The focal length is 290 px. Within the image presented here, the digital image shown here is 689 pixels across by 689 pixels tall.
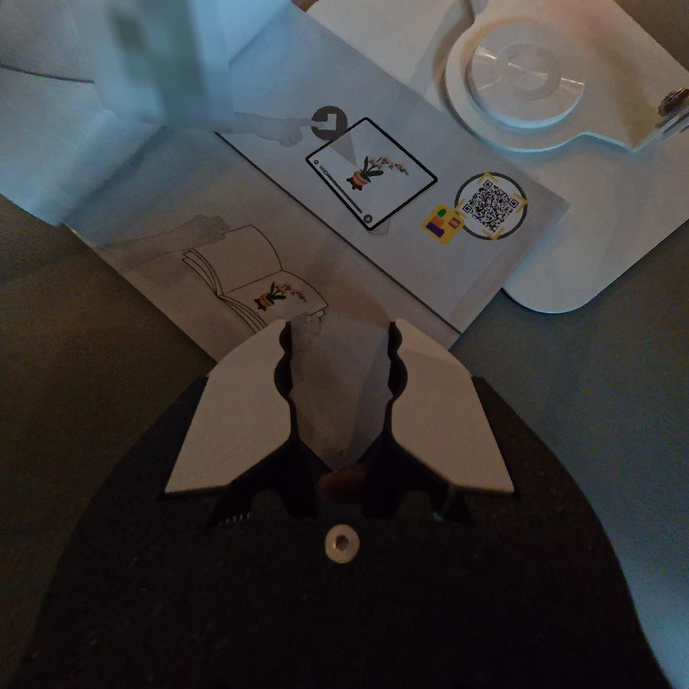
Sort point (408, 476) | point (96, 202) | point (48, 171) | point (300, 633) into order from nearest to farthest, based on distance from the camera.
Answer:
point (300, 633) → point (408, 476) → point (48, 171) → point (96, 202)

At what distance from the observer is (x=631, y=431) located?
139 millimetres

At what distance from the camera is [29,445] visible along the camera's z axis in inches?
5.32

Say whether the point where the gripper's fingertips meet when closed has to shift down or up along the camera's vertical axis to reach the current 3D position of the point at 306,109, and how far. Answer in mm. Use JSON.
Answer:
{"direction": "up", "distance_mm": 118}

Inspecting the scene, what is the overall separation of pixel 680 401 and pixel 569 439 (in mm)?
59

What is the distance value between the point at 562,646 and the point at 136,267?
0.191 meters

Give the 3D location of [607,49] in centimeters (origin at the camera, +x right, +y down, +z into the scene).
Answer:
(14.8, -16.6, 16.2)

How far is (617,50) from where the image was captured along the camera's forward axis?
16.3 cm

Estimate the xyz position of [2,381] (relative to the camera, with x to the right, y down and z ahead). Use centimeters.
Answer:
(-16.4, 1.8, 13.9)

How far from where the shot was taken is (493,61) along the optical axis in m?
0.153

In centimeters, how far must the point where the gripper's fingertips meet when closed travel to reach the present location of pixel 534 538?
10.7

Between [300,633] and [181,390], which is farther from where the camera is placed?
[181,390]

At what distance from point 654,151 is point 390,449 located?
0.219 metres

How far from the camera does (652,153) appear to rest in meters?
0.155

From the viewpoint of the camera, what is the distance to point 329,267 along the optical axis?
148 millimetres

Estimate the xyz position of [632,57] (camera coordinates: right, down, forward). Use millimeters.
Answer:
(162, -161, 162)

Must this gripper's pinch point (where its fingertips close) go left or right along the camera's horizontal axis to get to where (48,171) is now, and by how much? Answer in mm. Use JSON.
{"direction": "left", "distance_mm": 127}

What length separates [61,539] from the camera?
13.0 centimetres

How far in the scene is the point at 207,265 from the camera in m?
0.147

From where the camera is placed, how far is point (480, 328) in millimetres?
145

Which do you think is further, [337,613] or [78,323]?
[78,323]

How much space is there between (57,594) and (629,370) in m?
0.212

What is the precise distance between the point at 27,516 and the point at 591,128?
0.334 metres

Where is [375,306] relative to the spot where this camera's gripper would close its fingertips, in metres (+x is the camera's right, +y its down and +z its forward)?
(0.017, -0.009, 0.002)

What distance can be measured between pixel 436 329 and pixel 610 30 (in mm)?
202

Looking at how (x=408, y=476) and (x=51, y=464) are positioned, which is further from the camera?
(x=51, y=464)

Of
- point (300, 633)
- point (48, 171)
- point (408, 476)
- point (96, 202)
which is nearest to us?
point (300, 633)
